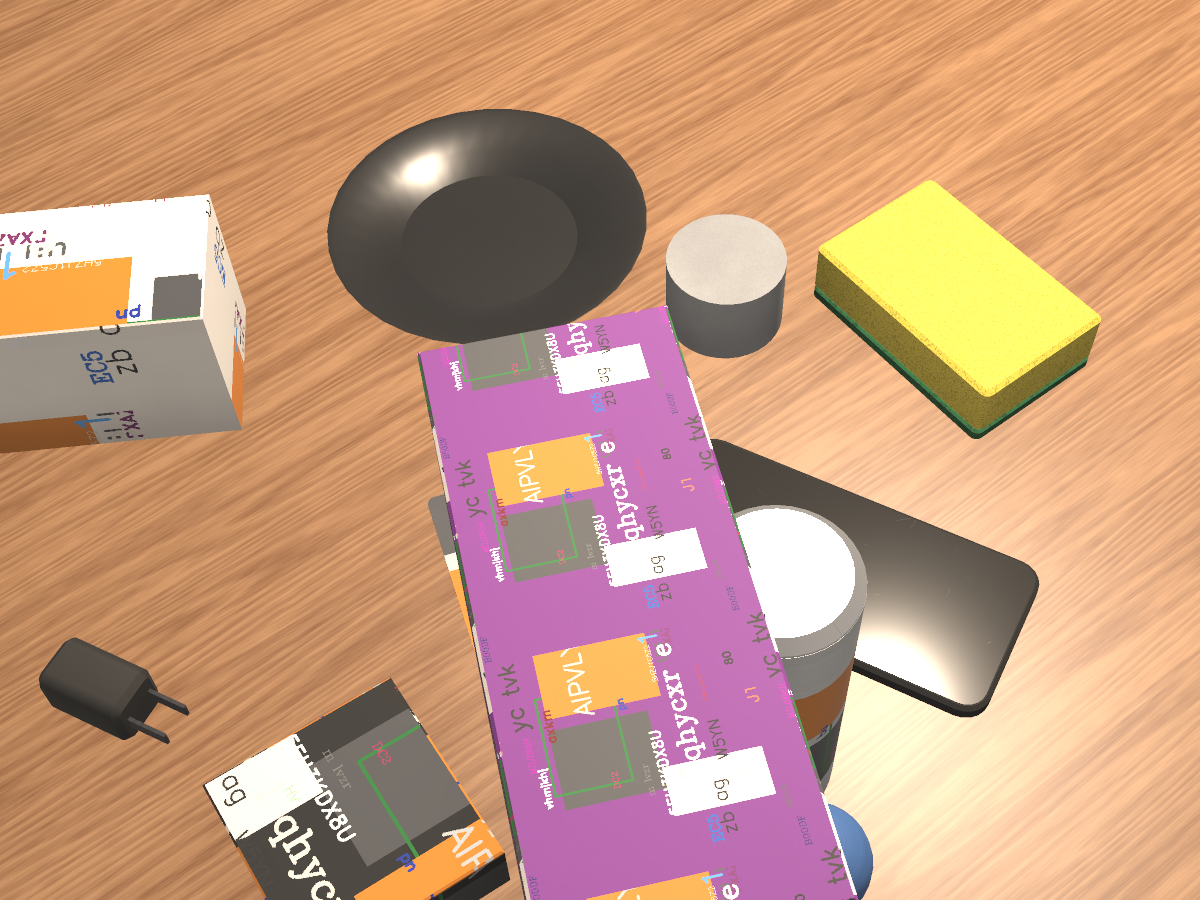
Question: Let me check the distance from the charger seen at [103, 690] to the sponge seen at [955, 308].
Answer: 14.5 in

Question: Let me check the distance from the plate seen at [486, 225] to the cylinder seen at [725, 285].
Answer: 5.1 in

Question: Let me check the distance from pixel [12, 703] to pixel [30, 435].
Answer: 4.7 in

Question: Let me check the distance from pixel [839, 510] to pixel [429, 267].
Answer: 8.7 in

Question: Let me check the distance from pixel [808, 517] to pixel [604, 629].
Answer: 6.0 in

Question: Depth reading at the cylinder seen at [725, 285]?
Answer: 27.0 in

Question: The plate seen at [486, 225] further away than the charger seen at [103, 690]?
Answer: Yes

